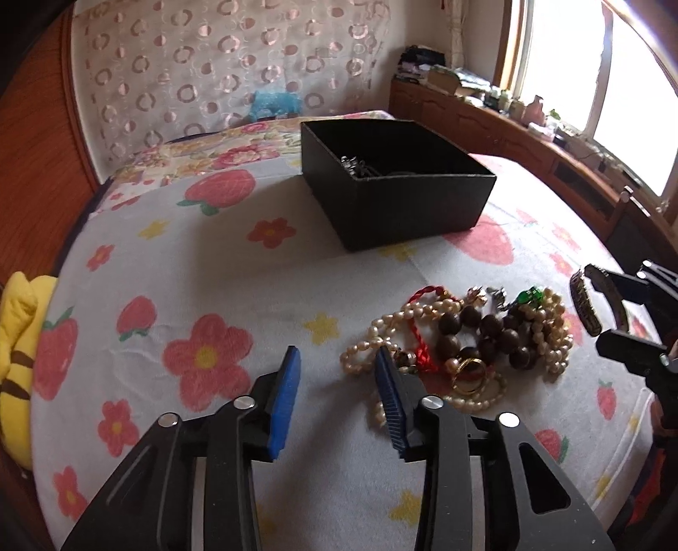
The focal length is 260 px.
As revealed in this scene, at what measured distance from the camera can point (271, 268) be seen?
167mm

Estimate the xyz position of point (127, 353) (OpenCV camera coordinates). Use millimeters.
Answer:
(-131, 40, 120)

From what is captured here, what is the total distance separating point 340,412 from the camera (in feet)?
0.375

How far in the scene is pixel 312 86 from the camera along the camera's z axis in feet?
5.004

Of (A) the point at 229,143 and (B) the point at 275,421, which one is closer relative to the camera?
(B) the point at 275,421

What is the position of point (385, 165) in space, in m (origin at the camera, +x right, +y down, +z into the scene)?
(0.051, -0.132, 0.255)

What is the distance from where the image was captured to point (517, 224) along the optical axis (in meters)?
0.226

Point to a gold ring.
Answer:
[468, 371]

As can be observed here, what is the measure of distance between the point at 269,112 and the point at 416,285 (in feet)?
6.327

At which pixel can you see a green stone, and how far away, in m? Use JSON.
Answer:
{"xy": [530, 295], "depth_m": 0.130}

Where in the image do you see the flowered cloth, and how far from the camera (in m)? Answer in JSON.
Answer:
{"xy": [212, 263], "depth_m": 0.167}

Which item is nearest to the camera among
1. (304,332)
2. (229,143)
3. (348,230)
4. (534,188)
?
(304,332)

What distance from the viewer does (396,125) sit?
229 millimetres

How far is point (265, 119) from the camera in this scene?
1506 millimetres

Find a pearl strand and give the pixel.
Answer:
(551, 335)

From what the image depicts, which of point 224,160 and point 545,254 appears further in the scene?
point 224,160

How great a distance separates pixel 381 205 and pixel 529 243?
17.6 cm

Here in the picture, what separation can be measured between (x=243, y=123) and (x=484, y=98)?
1.737 metres

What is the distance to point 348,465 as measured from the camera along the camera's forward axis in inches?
3.88

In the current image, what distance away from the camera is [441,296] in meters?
0.153

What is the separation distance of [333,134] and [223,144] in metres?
1.047

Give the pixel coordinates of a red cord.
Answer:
[420,335]
